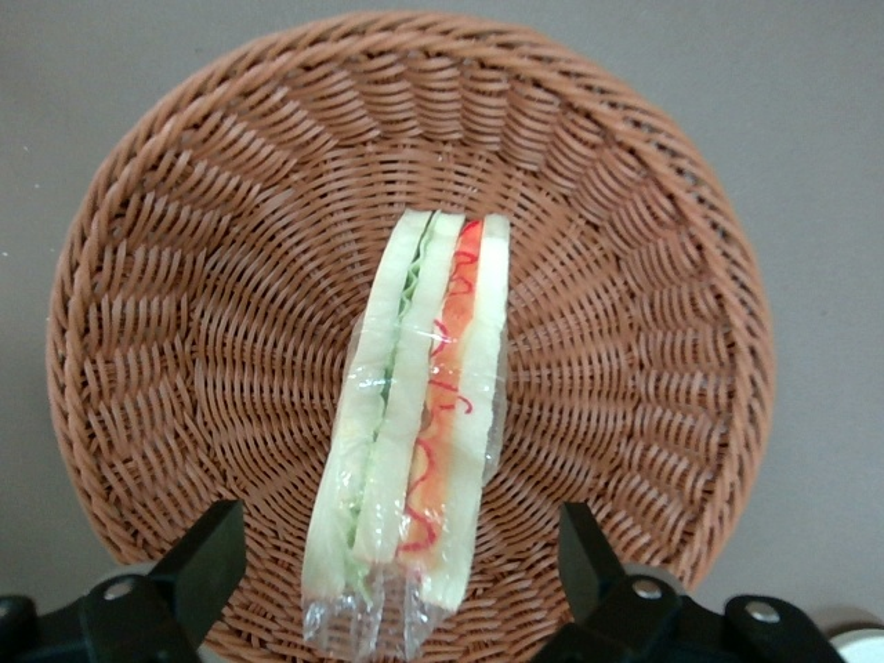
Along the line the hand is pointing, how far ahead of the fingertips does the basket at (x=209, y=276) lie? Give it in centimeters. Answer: I'd say 10.4 cm.
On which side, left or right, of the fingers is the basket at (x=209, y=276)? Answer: My answer: left.
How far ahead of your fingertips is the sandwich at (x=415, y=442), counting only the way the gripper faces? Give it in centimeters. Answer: Approximately 0.7 cm.
